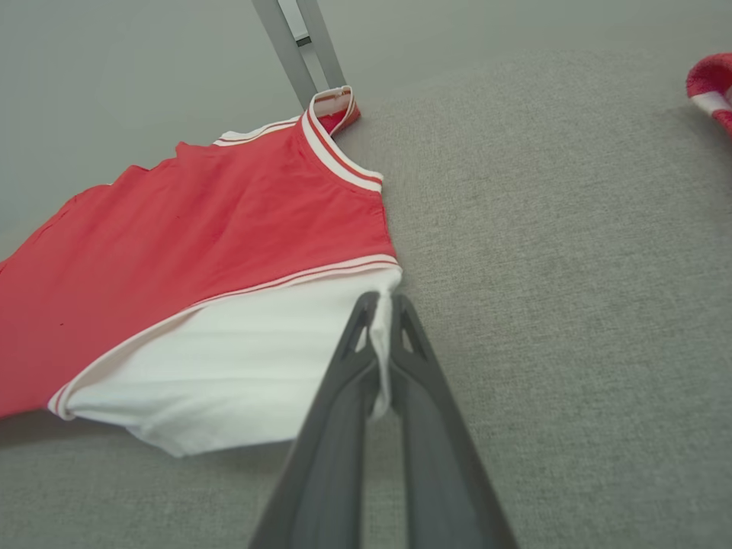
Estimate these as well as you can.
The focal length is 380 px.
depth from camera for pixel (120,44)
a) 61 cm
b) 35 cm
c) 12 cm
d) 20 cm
a
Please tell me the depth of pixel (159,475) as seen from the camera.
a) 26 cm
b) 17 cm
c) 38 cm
b
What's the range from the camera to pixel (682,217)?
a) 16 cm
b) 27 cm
a
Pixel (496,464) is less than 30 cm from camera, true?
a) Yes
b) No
a
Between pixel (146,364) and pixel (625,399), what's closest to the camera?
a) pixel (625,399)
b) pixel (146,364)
a
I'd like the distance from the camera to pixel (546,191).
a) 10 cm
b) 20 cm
b
